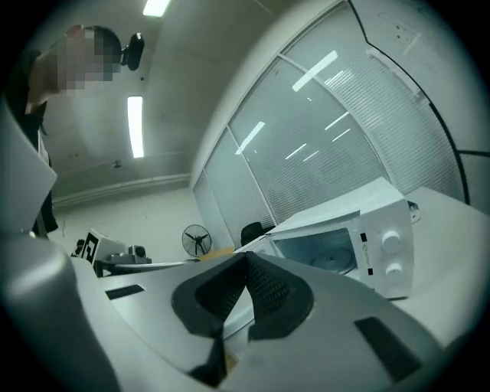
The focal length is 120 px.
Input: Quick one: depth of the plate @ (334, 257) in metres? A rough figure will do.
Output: ~0.4 m
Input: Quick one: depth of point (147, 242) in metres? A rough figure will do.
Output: ~2.3 m
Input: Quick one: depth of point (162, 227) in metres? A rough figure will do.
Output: ~2.6 m
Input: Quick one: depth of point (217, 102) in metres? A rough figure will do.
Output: ~1.6 m
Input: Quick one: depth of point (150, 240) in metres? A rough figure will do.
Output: ~2.3 m
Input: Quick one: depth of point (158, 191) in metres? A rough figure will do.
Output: ~2.9 m
